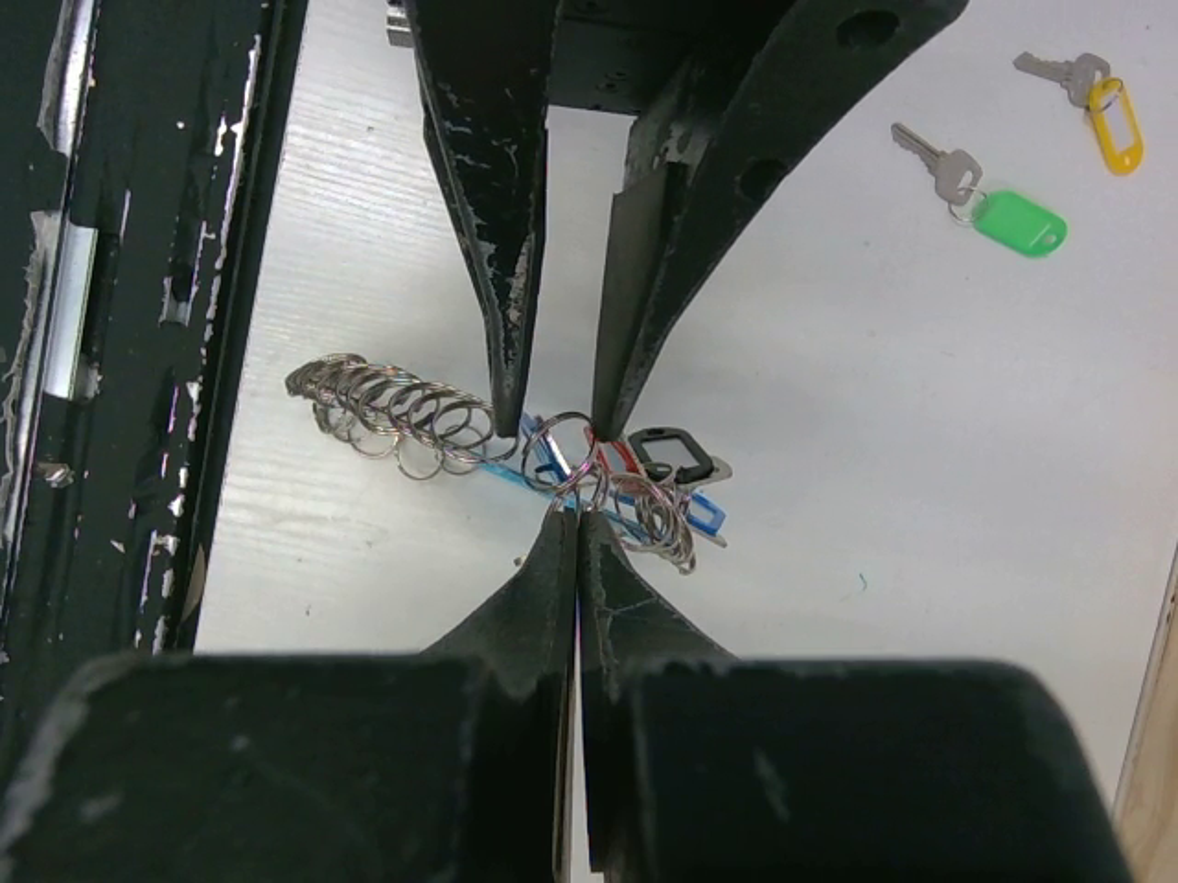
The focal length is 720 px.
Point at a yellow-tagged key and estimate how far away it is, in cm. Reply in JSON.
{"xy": [1114, 120], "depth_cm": 35.9}
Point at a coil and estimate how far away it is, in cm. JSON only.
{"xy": [645, 514], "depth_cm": 18.0}
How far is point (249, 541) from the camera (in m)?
0.308
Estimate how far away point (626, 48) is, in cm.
12.9
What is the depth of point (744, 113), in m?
0.106
